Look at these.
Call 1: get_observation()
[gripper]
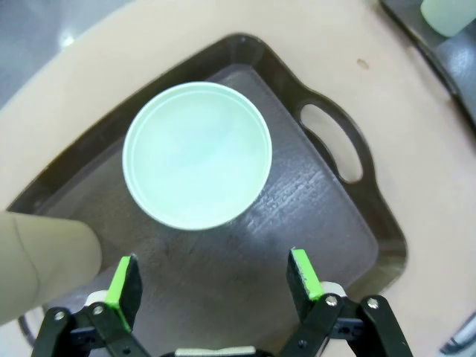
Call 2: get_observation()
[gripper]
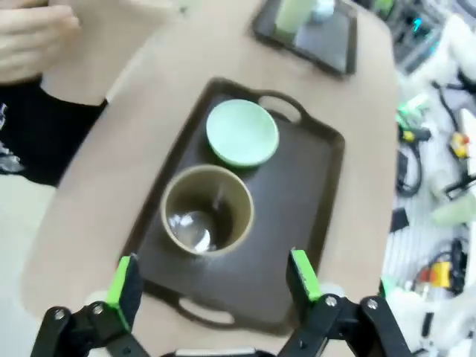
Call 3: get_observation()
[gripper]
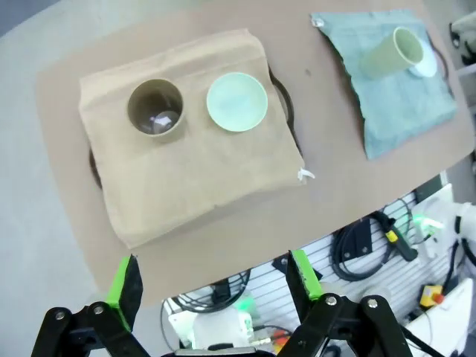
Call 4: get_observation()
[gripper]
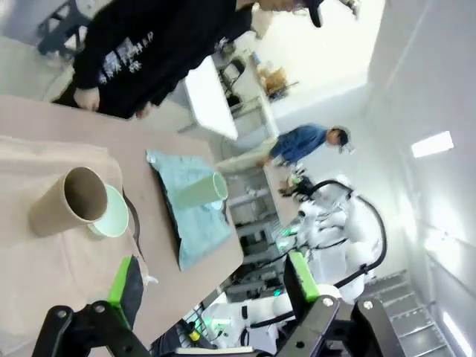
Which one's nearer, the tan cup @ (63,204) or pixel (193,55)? the tan cup @ (63,204)
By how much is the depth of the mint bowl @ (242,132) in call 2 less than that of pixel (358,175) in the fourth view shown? 448.4cm
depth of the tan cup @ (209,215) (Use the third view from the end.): roughly 40.9cm
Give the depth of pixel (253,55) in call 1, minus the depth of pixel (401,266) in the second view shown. -37.7cm
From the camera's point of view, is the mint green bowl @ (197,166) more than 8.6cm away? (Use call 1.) yes
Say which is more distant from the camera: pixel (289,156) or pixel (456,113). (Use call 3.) pixel (456,113)
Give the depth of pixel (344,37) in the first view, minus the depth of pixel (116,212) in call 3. -23.6cm
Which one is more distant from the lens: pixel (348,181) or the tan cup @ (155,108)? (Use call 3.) pixel (348,181)
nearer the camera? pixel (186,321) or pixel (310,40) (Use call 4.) pixel (186,321)
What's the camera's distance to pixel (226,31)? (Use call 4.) roughly 74.9cm
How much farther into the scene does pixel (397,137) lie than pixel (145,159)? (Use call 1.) roughly 4.5cm
